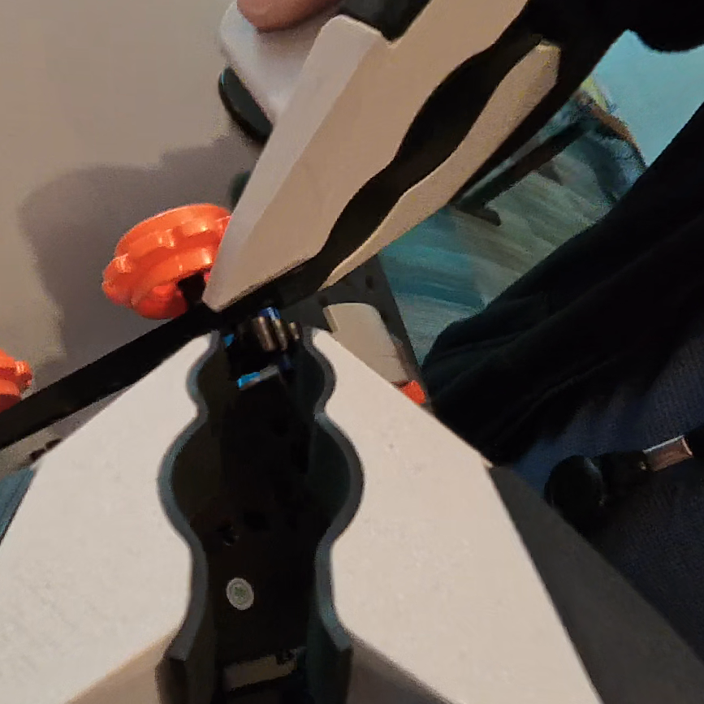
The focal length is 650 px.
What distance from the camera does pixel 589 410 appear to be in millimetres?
307

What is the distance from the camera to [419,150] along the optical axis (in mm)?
163

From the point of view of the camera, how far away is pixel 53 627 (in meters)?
0.065

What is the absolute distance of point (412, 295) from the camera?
2.656m

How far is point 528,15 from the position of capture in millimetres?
166

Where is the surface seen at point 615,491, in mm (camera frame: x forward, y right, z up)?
(281, 105, -60)

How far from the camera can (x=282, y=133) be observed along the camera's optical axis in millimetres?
136

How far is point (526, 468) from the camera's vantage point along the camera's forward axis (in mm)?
331

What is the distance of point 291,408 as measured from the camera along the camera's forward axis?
0.519 ft

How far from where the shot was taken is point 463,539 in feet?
0.273
